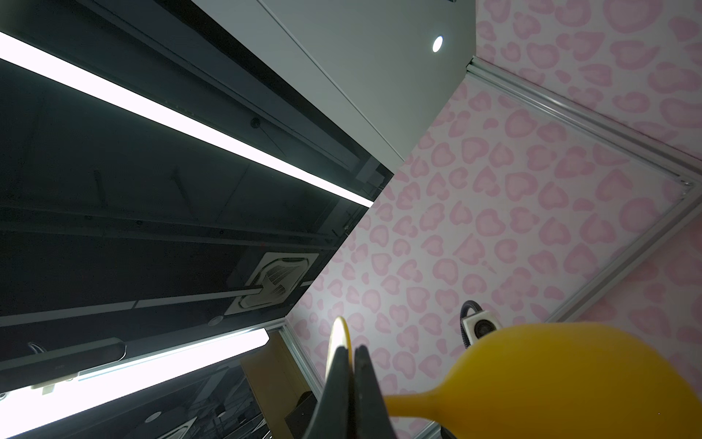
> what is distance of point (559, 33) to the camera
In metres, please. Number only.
0.47
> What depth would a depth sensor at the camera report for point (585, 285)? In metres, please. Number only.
0.54
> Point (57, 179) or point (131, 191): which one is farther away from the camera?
point (131, 191)
